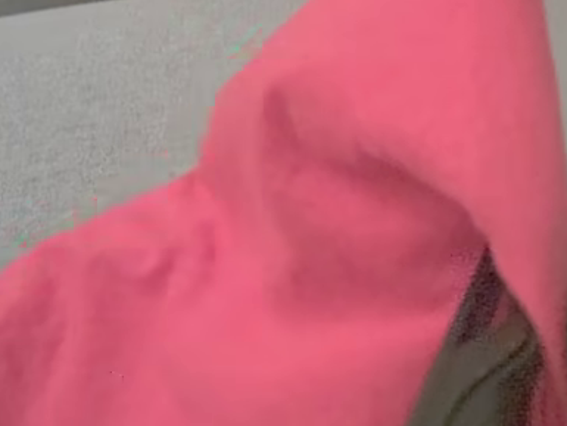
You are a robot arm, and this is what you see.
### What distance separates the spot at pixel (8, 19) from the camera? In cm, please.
39.9

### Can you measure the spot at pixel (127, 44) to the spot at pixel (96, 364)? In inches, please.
7.8

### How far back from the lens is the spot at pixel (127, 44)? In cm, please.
36.8

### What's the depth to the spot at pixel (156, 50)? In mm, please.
361

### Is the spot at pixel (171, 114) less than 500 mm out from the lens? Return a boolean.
true

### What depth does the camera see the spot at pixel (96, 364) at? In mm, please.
209

